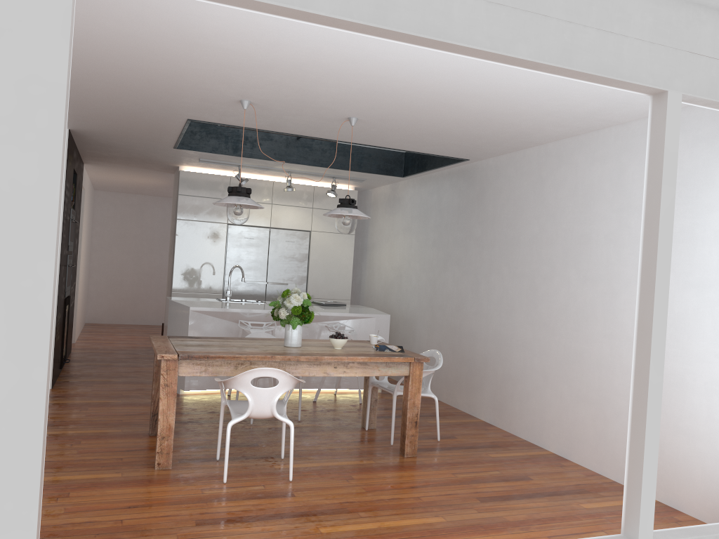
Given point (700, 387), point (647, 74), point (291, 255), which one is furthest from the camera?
point (291, 255)

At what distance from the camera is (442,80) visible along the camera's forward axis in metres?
3.73

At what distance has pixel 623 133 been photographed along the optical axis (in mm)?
4433

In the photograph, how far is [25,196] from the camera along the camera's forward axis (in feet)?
6.35

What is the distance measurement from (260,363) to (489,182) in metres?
3.05

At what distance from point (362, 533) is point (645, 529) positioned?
1.35 metres

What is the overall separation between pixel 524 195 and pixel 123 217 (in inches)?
345

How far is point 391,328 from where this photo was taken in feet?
26.1

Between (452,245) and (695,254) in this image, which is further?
(452,245)

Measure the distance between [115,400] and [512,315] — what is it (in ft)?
12.1

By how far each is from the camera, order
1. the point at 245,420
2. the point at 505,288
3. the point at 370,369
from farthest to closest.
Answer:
the point at 505,288
the point at 245,420
the point at 370,369

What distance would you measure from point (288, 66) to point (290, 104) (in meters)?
0.88

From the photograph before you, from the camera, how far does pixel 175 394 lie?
3.94 meters

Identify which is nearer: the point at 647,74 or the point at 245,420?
the point at 647,74

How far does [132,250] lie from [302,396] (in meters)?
6.91

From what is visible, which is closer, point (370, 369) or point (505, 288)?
point (370, 369)

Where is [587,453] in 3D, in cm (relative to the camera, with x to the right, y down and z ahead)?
(167, 135, 456)

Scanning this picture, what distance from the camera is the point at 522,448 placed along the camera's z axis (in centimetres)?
499

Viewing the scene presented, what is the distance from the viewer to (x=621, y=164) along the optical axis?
442 centimetres

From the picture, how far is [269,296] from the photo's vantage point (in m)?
8.28

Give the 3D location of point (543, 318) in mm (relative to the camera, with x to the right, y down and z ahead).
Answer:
(1515, 408, 5137)

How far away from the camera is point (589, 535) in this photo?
333 centimetres

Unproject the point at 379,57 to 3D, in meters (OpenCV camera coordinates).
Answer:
(0.11, -1.16, 3.40)
